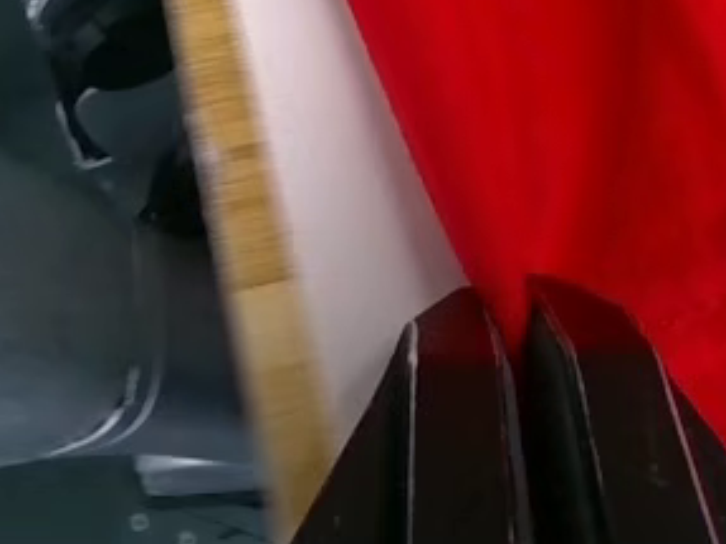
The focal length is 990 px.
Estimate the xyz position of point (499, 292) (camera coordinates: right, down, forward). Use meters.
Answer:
(0.013, 0.002, 0.091)

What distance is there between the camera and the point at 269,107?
4.68 inches

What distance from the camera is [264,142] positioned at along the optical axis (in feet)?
0.387

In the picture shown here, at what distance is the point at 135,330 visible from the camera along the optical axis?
349 mm

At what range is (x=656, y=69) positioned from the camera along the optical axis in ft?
0.349

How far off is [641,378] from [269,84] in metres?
0.064

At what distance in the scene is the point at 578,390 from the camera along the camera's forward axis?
0.071m

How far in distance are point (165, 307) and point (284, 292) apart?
265 mm

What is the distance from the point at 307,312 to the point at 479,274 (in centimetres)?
1.9

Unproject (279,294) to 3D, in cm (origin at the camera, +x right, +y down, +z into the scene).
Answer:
(-0.8, 0.2, 10.5)

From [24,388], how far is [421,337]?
0.257m

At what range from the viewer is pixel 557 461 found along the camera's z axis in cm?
7.0

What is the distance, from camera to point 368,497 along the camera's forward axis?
6.7 cm

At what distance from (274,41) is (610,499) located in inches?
2.96

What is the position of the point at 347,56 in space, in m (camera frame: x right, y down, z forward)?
(-0.002, -0.025, 0.115)

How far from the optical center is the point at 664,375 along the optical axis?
2.86 inches

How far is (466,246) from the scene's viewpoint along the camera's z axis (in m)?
0.097

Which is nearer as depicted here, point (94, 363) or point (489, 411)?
point (489, 411)

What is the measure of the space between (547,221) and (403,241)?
1.6cm
